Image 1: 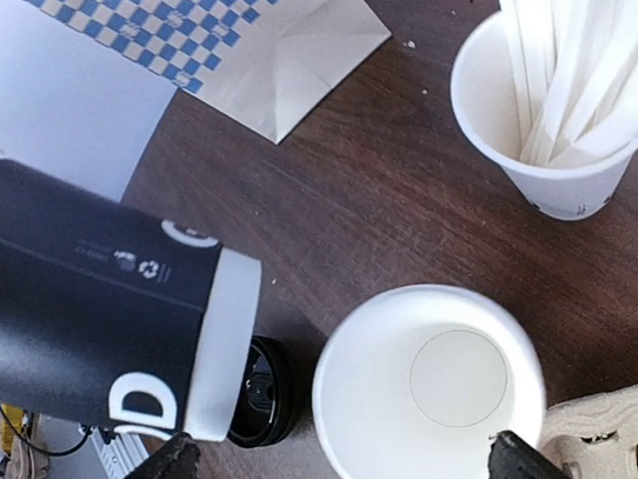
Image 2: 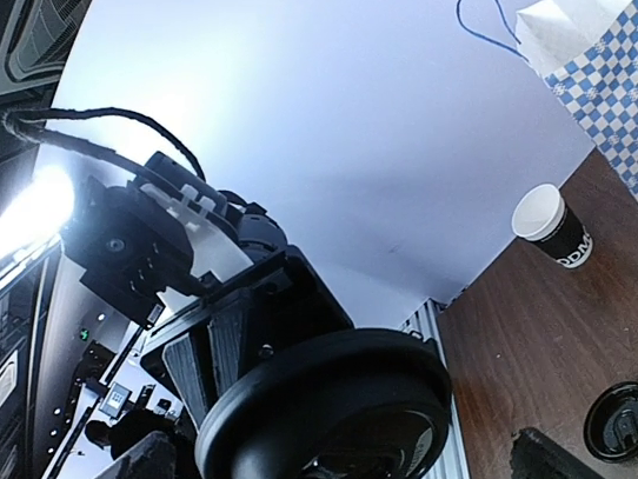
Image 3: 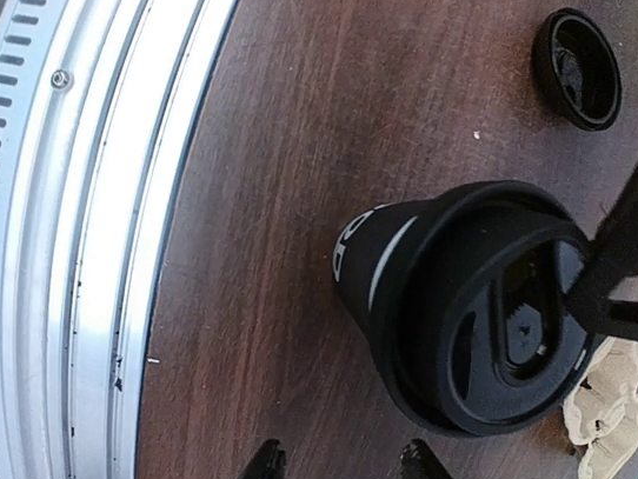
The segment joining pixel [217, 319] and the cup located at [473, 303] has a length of 14.7 cm.
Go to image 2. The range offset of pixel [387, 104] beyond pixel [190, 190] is 40.8 cm.
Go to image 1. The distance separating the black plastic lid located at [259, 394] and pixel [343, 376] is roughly 17.4 cm.
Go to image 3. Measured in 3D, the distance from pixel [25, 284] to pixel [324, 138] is 18.0 cm.
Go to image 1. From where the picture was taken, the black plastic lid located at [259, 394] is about 29.9 cm away.
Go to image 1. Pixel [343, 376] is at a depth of 14.9 cm.
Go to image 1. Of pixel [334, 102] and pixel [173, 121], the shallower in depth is pixel [334, 102].
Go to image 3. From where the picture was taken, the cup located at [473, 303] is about 9.7 cm away.
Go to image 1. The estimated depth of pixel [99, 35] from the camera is 22.1 cm.
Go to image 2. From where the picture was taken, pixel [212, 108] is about 66.8 cm away.
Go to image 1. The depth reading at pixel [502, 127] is 18.4 cm.
